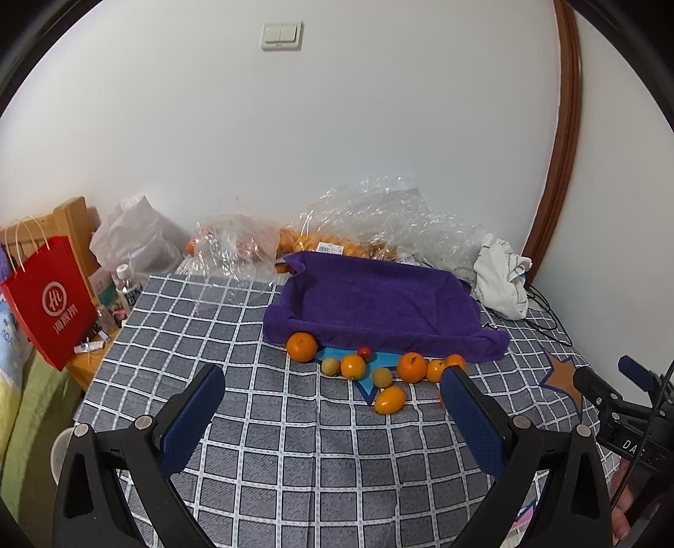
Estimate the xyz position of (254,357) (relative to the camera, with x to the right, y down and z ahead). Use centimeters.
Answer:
(-10.6, 8.7, 33.1)

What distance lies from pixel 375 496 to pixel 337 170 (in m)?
0.609

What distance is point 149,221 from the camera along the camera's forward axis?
0.477 m

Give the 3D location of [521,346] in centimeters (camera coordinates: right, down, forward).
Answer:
(37.0, 10.6, 40.3)

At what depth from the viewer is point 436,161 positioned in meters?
0.541

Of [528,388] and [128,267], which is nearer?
[528,388]

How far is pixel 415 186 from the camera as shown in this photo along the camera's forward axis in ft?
1.903

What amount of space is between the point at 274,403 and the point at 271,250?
29.7cm

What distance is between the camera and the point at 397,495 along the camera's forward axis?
205 millimetres

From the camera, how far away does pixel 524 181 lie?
54.9cm

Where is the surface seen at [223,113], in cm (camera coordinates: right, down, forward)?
(-25.4, -41.6, 45.7)

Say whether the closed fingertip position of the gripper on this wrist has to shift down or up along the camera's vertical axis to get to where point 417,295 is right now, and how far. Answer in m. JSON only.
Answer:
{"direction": "up", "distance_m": 0.029}

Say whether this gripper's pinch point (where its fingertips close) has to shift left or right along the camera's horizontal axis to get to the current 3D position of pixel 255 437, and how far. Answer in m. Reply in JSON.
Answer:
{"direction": "left", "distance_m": 0.084}

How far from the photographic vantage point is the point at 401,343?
14.34 inches

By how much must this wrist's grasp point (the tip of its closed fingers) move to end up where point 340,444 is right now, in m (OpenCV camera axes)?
(0.008, 0.132, 0.120)

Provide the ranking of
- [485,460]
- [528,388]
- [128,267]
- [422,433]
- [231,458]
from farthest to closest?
[128,267], [528,388], [422,433], [231,458], [485,460]

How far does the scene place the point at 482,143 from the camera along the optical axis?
502 mm

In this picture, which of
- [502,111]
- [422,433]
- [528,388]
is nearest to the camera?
[422,433]

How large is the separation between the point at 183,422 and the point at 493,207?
2.582 ft

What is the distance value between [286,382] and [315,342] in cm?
6.7

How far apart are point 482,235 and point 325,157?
48.3cm

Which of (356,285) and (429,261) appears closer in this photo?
(356,285)

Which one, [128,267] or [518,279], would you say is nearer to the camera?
[128,267]

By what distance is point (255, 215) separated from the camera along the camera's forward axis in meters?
0.614

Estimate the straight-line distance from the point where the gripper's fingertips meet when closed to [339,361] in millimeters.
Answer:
212

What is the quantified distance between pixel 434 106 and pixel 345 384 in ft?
2.013

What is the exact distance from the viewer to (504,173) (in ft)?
1.786
